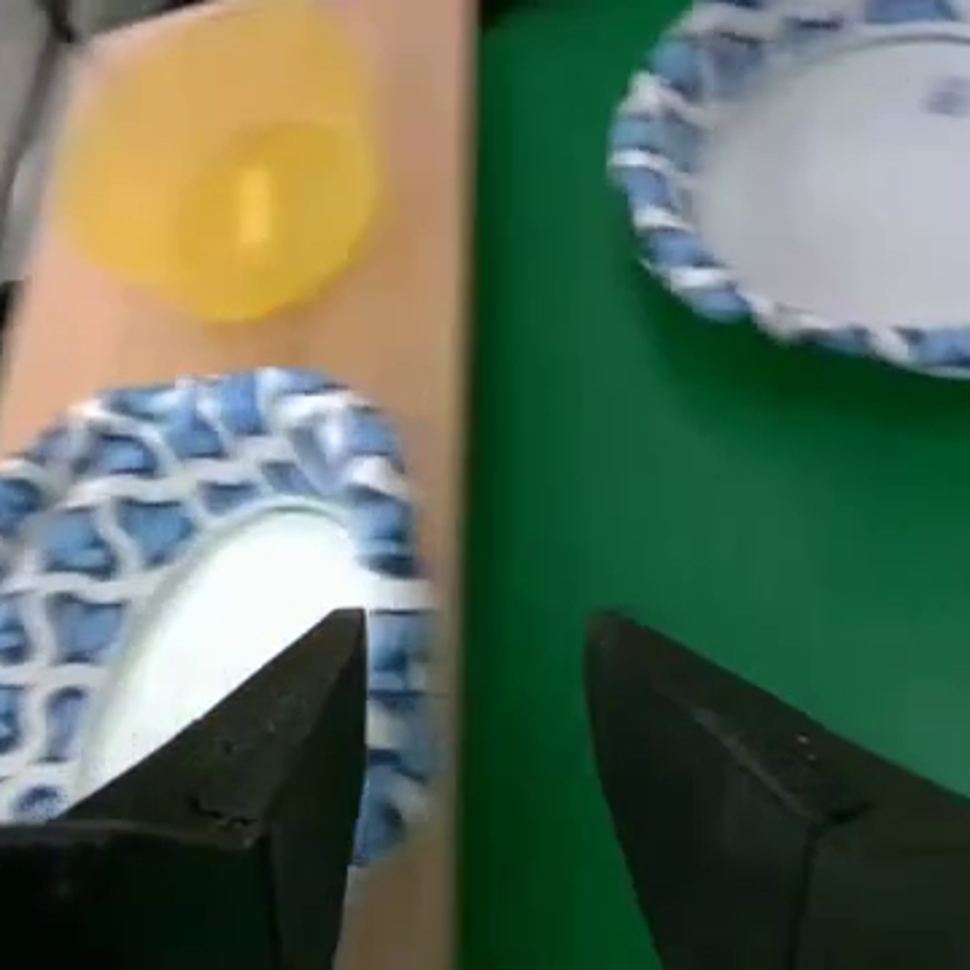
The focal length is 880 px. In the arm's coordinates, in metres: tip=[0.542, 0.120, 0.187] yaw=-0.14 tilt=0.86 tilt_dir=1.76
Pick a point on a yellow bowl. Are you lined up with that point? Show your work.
Yellow bowl: pixel (214, 171)
Going straight down, the gripper lands at: (646, 805)
Offset right in the picture ≈ -0.133 m
Offset up in the picture ≈ 0.242 m
Picture right, in the arm's axes = (cos(yaw), sin(yaw)) = (cos(-0.14), sin(-0.14)) = (0.990, -0.140)
Picture up, in the arm's axes = (-sin(yaw), cos(yaw)) = (0.140, 0.990)
Move = offset right × picture right + offset up × picture up = -0.133 × (0.990, -0.140) + 0.242 × (0.140, 0.990) = (-0.098, 0.258) m
New position = tip + move = (0.542, 0.120) + (-0.098, 0.258) = (0.444, 0.378) m
Distance to move = √((-0.098)² + 0.258²) = 0.276 m
Lined up (within 0.02 m)? 0.276 ≥ 0.02, so no
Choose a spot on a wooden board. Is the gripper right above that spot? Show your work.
Wooden board: pixel (101, 338)
Going straight down, the gripper lands at: (646, 805)
Offset right in the picture ≈ -0.185 m
Offset up in the picture ≈ 0.179 m
Picture right, in the arm's axes = (cos(yaw), sin(yaw)) = (cos(-0.14), sin(-0.14)) = (0.990, -0.140)
Picture up, in the arm's axes = (-sin(yaw), cos(yaw)) = (0.140, 0.990)
Move = offset right × picture right + offset up × picture up = -0.185 × (0.990, -0.140) + 0.179 × (0.140, 0.990) = (-0.158, 0.203) m
New position = tip + move = (0.542, 0.120) + (-0.158, 0.203) = (0.384, 0.323) m
Distance to move = √((-0.158)² + 0.203²) = 0.257 m
Lined up (within 0.02 m)? 0.257 ≥ 0.02, so no
